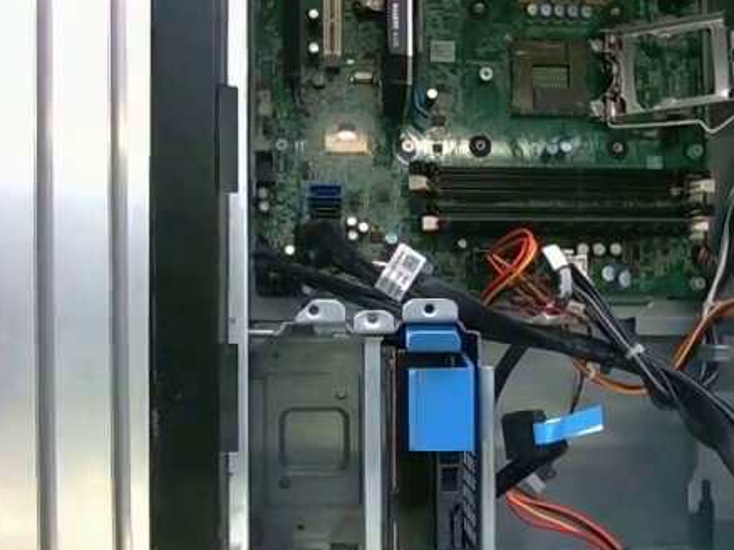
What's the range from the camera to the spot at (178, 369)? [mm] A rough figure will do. 189
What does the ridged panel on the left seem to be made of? It seems to be made of shiny silver metal.
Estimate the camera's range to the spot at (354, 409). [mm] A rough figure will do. 357
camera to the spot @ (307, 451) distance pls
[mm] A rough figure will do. 354
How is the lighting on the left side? Bright, with some glare
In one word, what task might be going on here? Disassembly
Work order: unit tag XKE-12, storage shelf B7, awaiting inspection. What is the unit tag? XKE-12
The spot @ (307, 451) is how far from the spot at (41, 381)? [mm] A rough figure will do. 149
